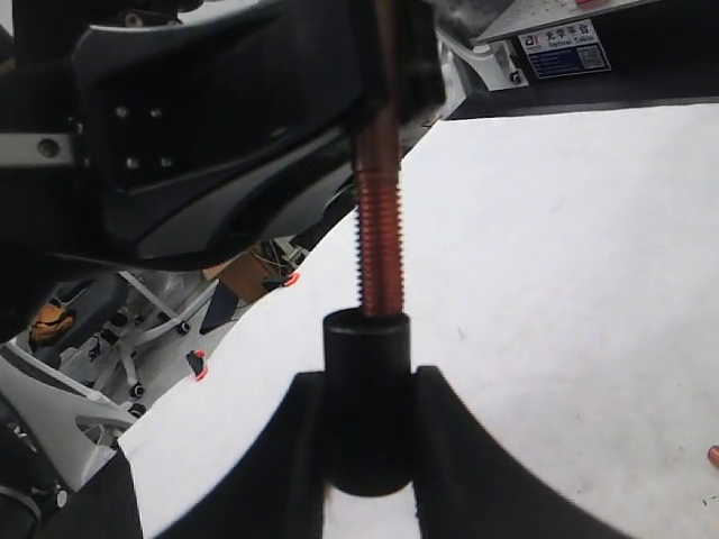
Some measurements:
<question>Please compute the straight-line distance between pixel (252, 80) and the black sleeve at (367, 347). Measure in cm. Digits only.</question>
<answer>5.6</answer>
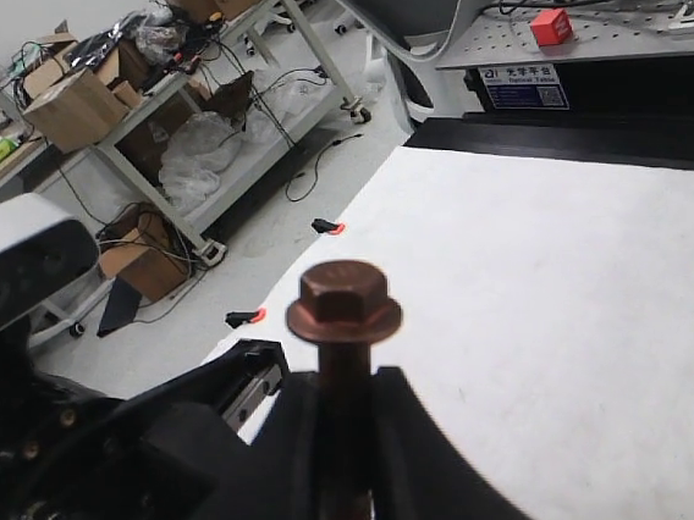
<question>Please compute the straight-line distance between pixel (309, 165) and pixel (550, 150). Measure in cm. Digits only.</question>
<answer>195.6</answer>
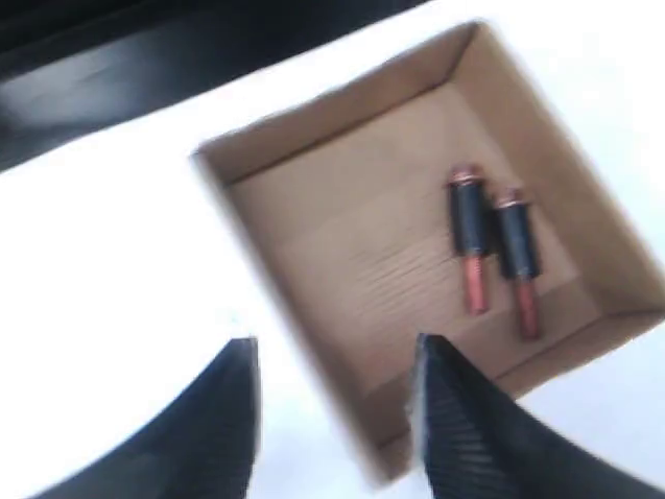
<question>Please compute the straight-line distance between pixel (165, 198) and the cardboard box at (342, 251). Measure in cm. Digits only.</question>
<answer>8.0</answer>
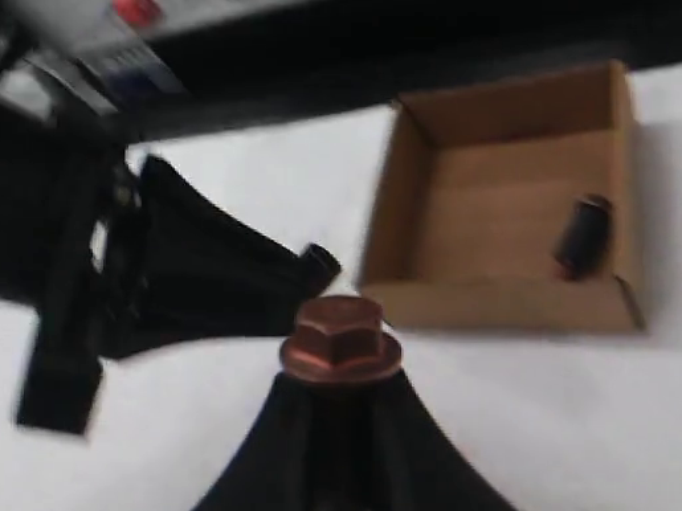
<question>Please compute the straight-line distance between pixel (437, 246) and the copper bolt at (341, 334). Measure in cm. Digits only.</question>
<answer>29.4</answer>
